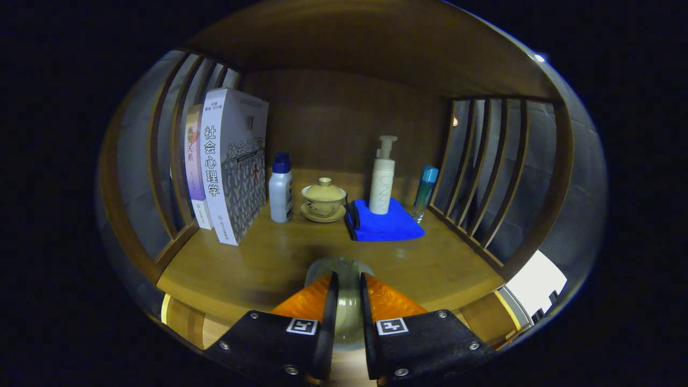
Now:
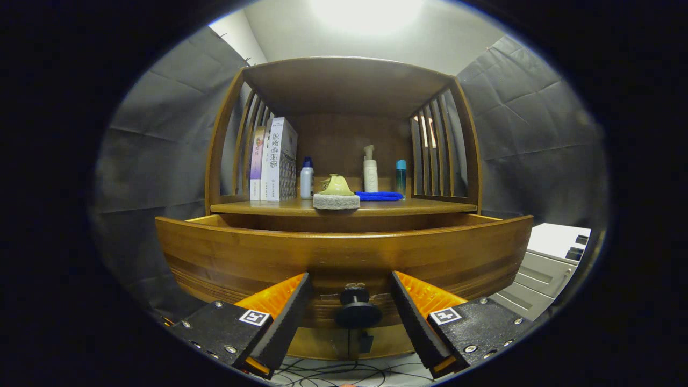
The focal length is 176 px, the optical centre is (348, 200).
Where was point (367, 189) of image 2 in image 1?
[374, 205]
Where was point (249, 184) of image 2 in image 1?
[190, 206]
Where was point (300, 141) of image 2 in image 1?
[273, 114]
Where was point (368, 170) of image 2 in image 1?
[382, 177]
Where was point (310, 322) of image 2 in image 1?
out of view
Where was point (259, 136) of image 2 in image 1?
[192, 124]
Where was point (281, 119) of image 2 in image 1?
[221, 94]
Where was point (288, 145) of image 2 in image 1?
[245, 135]
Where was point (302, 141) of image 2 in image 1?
[276, 113]
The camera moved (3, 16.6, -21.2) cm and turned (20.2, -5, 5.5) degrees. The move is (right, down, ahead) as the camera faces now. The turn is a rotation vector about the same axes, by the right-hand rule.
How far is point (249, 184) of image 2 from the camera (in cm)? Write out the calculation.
Match in image 1: (190, 206)
Lens distortion: too large to triangulate
Depth ≈ 41.4 cm
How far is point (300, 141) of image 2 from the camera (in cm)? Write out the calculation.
Match in image 1: (273, 114)
Lens distortion: too large to triangulate
Depth ≈ 58.4 cm
